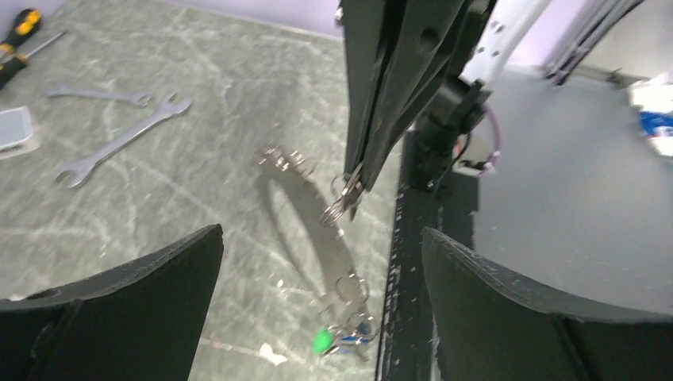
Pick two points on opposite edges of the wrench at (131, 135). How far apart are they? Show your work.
Actual size ≈ 20.8 cm
Edge pixels: (70, 176), (188, 98)
Apparent size = √((188 − 70)² + (176 − 98)²) = 141 px
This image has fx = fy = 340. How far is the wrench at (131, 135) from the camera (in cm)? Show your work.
Distance from the camera = focal length × actual size / apparent size = 340 × 20.8 / 141 = 50.2 cm
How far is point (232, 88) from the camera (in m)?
0.60
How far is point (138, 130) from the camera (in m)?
0.53
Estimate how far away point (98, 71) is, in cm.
58.8
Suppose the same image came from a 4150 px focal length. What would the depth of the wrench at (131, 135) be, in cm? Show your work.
Distance from the camera = focal length × actual size / apparent size = 4150 × 20.8 / 141 = 612.2 cm
